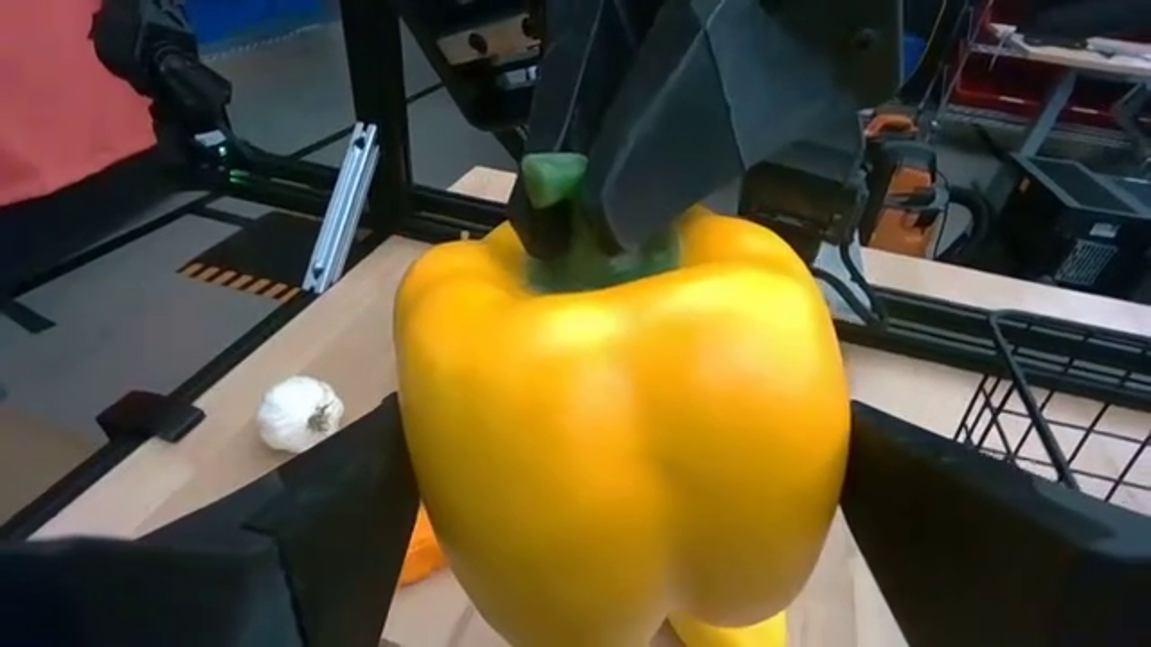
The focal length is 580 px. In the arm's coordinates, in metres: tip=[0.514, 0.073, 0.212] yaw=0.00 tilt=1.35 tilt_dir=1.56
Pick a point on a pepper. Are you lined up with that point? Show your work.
Pepper: pixel (624, 407)
Where the gripper would land, going straight down: (637, 424)
Error right in the picture: about -0.007 m
Error up in the picture: about -0.022 m, ignoring height (the point only appears above the landing spot because of the viewpoint)
Picture right, in the arm's axes = (cos(yaw), sin(yaw)) = (cos(0.00), sin(0.00)) = (1.000, 0.000)
Picture up, in the arm's axes = (-sin(yaw), cos(yaw)) = (0.000, 1.000)
Move = error right * picture right + error up * picture up = -0.007 * (1.000, 0.000) + (-0.022) * (0.000, 1.000) = (-0.007, -0.022) m
New position = tip + move = (0.514, 0.073) + (-0.007, -0.022) = (0.507, 0.051) m
Distance to move = sqrt((-0.007)^2 + (-0.022)^2) = 0.023 m
Lined up (within 0.02 m)? 0.023 >= 0.02, so no
